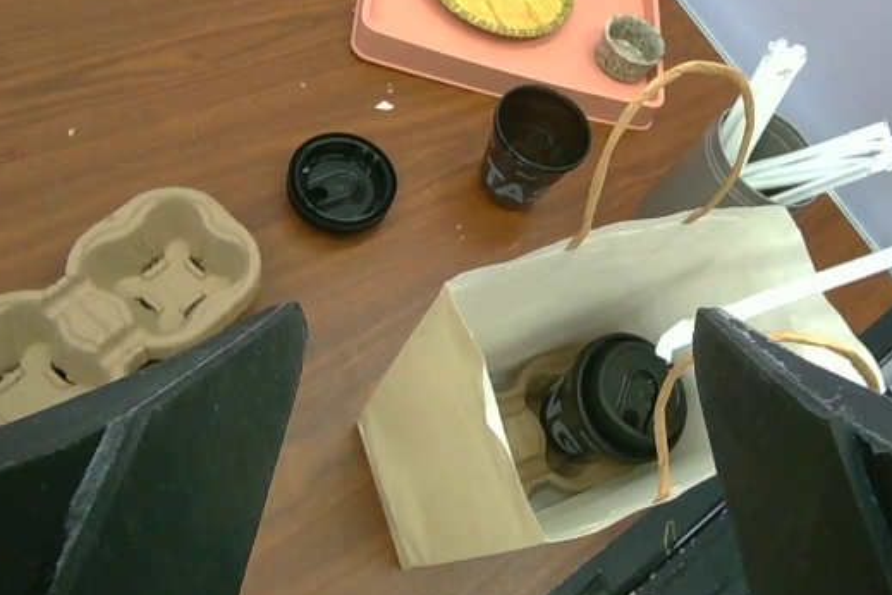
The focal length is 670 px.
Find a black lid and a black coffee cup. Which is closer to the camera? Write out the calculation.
Black lid: at (341, 179), depth ≈ 57.6 cm
Black coffee cup: at (597, 410), depth ≈ 43.9 cm
Depths: 43.9 < 57.6
Closer: black coffee cup
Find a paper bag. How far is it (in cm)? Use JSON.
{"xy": [635, 277], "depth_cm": 41.7}
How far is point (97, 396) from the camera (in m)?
0.09
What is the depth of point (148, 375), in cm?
10.0
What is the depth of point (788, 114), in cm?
90.4
